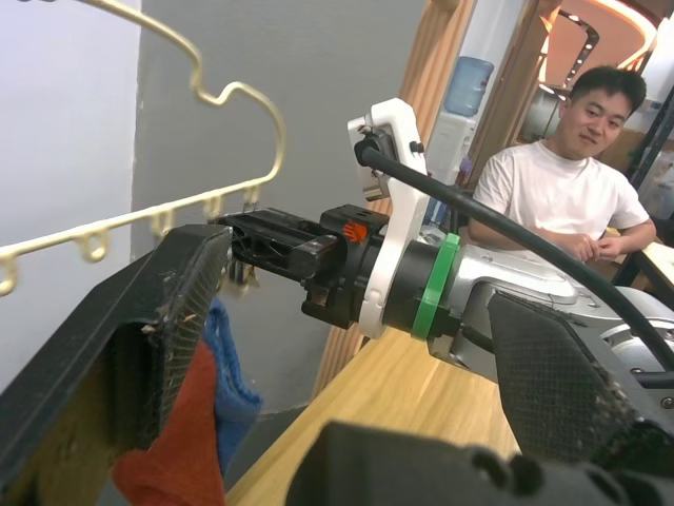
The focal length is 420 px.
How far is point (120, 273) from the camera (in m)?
0.07
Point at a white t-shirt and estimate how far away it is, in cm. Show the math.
Position in the image: (551, 192)
Edge pixels: (485, 169), (647, 220)
Span in the image = sqrt((647 - 485)**2 + (220 - 169)**2) = 170 px
True span ~ 47.3 cm
Distance from the camera = focal length * true span / span in the image = 420 * 47.3 / 170 = 116.9 cm
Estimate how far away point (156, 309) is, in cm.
6.2
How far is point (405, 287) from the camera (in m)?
0.20
